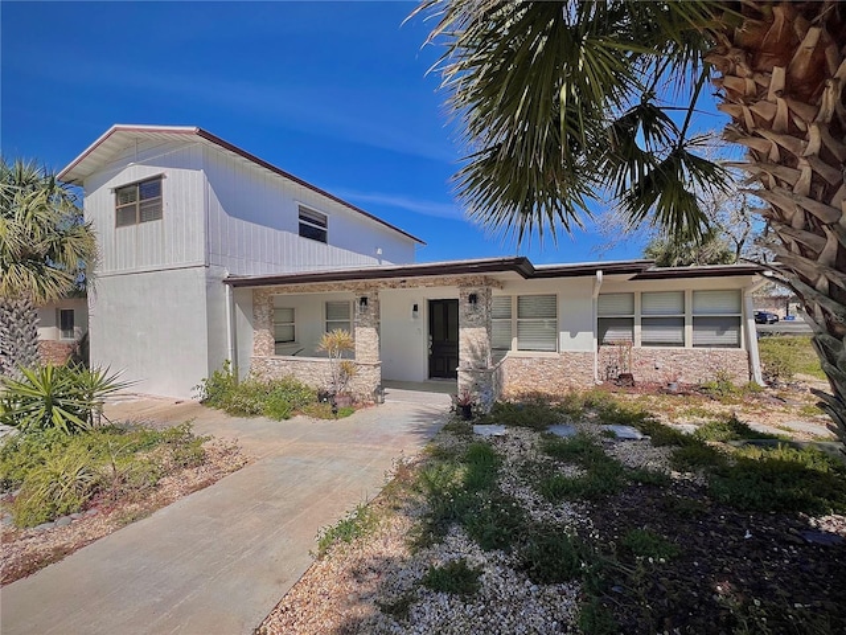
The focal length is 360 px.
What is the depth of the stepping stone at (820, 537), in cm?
321.3
